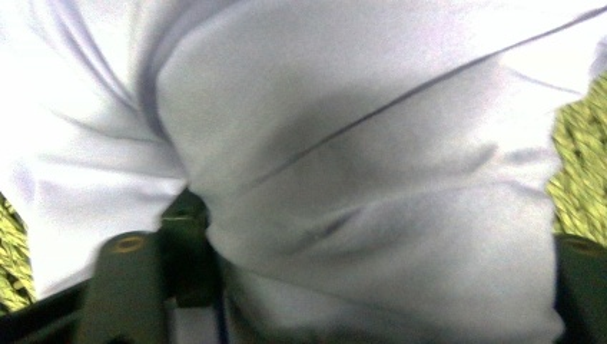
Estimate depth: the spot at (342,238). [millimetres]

Looks like 77 millimetres.

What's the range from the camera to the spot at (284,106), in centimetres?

Roughly 7.9 centimetres.

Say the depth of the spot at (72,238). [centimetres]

Around 9.2 centimetres.

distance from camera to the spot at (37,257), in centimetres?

That's 9.4 centimetres.

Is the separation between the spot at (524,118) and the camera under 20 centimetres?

Yep.

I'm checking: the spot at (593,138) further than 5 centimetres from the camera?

Yep.

